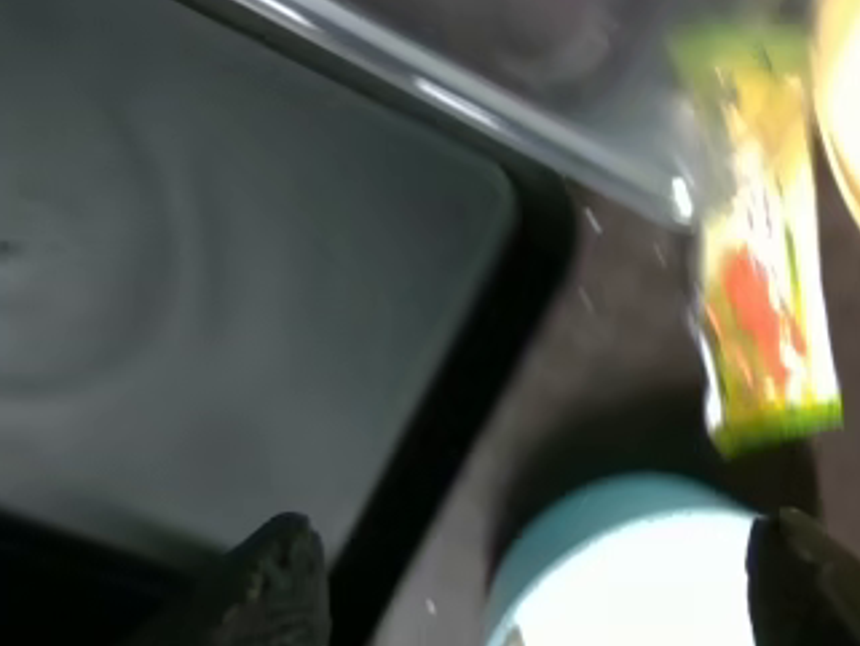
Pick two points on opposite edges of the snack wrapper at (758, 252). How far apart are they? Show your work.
True span ≈ 13.5 cm
Edges: (737, 27), (776, 441)
Span in the image = √((776 − 737)² + (441 − 27)²) = 416 px
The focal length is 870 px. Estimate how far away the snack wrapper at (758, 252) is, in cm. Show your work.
Depth = focal length × true span / span in the image = 870 × 13.5 / 416 = 28.2 cm
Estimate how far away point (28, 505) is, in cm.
25.3
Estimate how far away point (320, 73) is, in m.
0.241
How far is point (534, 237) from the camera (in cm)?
26.3
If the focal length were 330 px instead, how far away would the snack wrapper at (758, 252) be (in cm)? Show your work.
Depth = focal length × true span / span in the image = 330 × 13.5 / 416 = 10.7 cm
